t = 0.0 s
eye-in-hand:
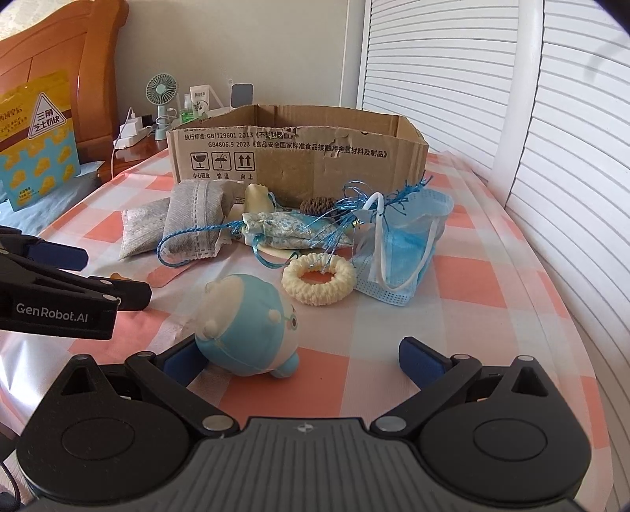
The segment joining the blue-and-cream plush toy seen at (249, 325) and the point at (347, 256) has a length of 13.2 cm.
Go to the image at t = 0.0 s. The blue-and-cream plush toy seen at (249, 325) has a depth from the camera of 10.4 cm.
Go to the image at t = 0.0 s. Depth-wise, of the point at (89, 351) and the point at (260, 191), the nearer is the point at (89, 351).
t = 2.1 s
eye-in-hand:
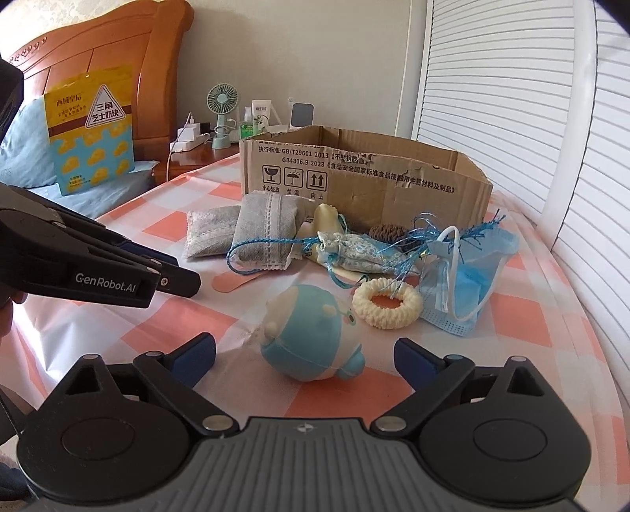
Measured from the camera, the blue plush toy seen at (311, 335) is 12.1 cm away.
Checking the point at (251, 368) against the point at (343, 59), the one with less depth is the point at (251, 368).
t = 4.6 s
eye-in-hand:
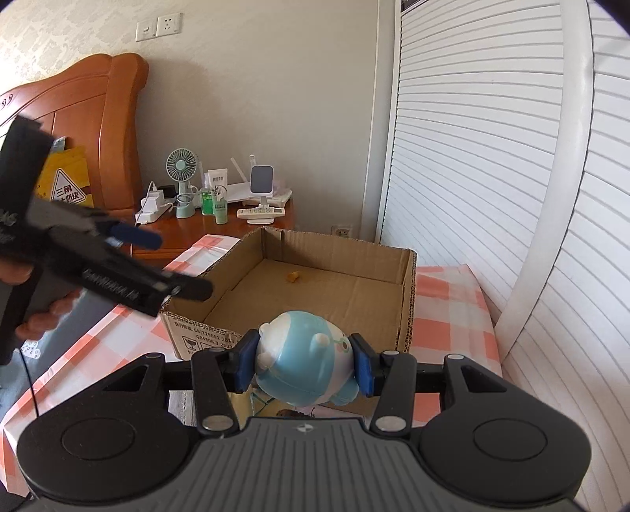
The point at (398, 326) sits 36.5 cm from the camera.
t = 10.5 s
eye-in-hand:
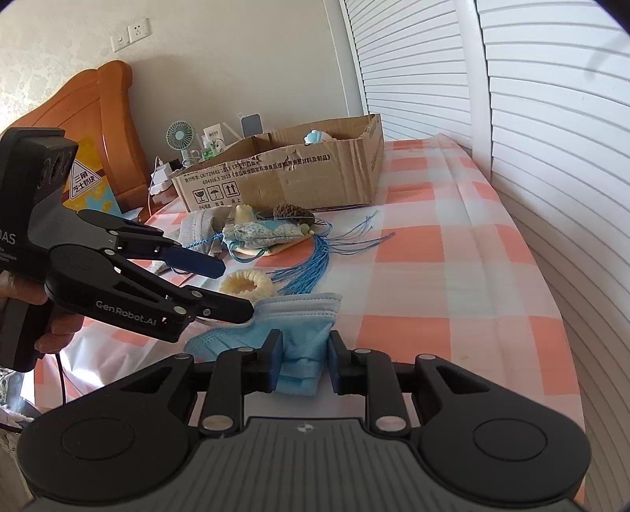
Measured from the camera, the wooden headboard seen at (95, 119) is 76.9 cm away.
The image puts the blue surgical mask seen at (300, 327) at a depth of 13.7 cm.
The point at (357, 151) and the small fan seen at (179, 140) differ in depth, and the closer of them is the point at (357, 151).
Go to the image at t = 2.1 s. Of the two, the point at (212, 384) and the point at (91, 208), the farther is the point at (91, 208).
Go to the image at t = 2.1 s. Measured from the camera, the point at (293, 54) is 83.7 cm away.
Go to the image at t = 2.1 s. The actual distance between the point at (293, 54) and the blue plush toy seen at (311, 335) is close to 106.5 cm.
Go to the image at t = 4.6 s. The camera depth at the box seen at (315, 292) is 43.4 cm.
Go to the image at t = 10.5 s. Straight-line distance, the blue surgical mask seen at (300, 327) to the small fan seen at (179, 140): 96.0 cm.
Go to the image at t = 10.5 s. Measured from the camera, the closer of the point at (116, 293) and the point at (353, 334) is the point at (116, 293).
